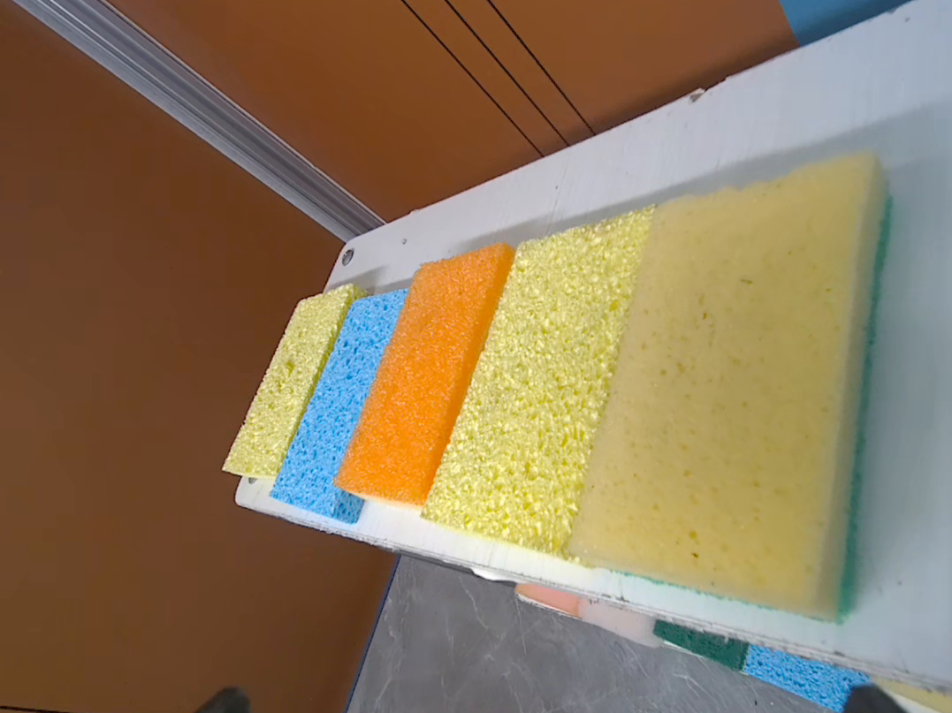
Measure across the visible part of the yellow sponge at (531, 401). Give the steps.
Physical span ≈ 11.9 cm
Edges: (492, 536), (582, 228)
Apparent span = sqrt((582 - 492)^2 + (536 - 228)^2) = 321 px
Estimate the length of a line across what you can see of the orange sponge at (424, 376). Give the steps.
Physical span ≈ 11.3 cm
Edges: (378, 497), (471, 253)
Apparent span = sqrt((471 - 378)^2 + (497 - 253)^2) = 261 px
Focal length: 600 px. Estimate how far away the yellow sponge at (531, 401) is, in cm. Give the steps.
Depth = focal length * physical span / apparent span = 600 * 11.9 / 321 = 22.2 cm
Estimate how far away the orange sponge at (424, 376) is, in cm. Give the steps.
Depth = focal length * physical span / apparent span = 600 * 11.3 / 261 = 26.0 cm
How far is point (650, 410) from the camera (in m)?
0.174
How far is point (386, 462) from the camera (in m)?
0.256
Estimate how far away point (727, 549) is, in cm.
14.0
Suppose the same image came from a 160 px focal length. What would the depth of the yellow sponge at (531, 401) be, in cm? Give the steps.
Depth = focal length * physical span / apparent span = 160 * 11.9 / 321 = 5.9 cm
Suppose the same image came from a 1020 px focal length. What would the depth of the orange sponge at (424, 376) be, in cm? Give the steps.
Depth = focal length * physical span / apparent span = 1020 * 11.3 / 261 = 44.2 cm
